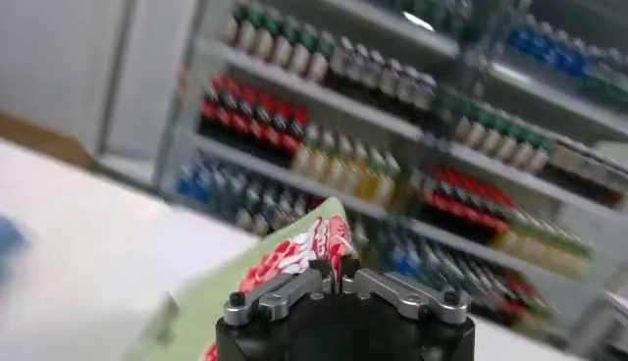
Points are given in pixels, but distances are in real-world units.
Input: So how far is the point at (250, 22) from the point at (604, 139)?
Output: ~5.7 feet
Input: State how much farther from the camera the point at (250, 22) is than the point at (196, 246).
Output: ~2.2 feet
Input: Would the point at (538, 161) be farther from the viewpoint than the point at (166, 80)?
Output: no
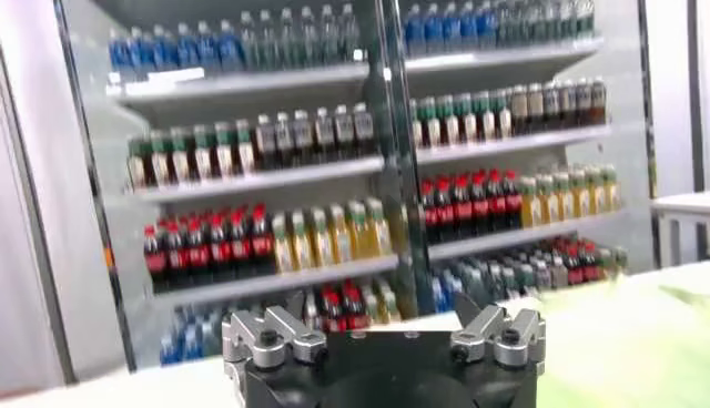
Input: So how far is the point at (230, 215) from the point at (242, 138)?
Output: ~0.9 feet
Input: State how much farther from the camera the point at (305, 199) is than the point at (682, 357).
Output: ~3.8 feet
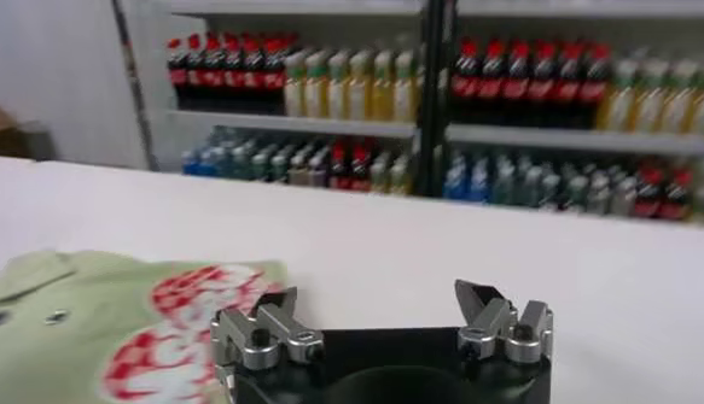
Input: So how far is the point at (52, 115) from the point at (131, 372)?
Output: ~8.8 feet
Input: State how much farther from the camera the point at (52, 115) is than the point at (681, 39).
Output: ~3.7 feet
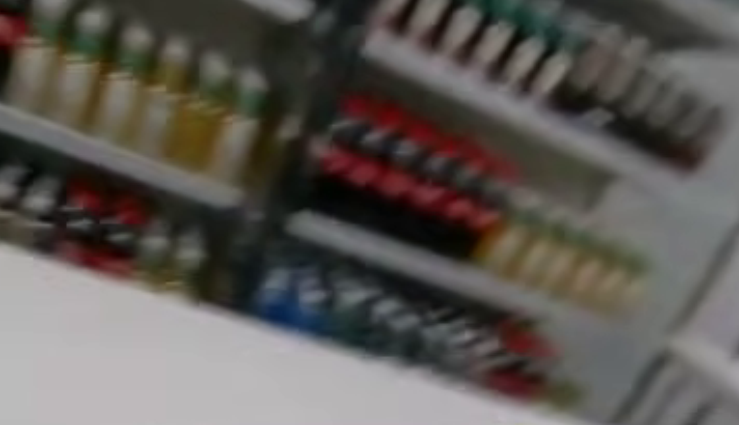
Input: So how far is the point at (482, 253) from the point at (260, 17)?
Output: ~2.3 feet
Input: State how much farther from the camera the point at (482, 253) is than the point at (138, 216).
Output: ~0.7 feet
